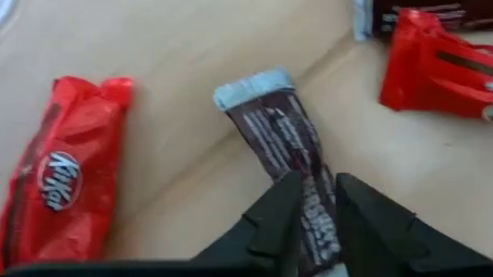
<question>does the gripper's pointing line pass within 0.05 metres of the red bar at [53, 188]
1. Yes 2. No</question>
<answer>2</answer>
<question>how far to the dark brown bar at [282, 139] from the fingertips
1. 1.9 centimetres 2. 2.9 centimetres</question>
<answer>2</answer>
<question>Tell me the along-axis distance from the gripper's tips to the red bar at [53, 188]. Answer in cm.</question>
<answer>1.7 centimetres</answer>
